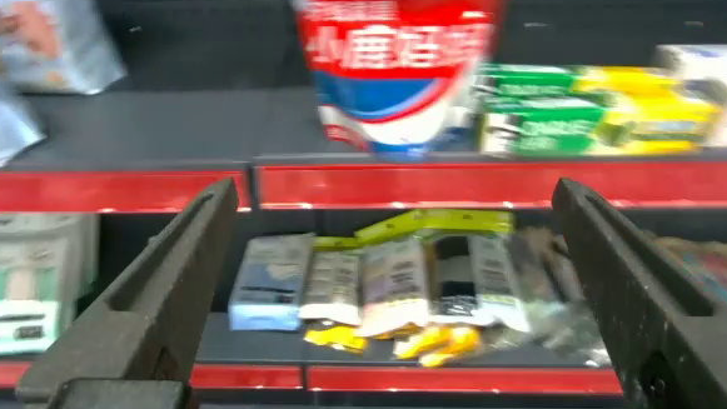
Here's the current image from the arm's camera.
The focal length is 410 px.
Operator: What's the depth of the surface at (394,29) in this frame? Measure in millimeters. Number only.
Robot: 292
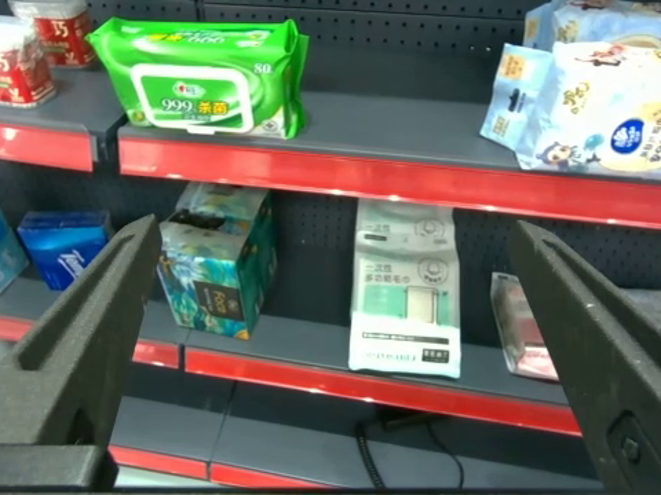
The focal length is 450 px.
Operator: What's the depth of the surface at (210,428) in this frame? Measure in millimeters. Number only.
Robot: 956
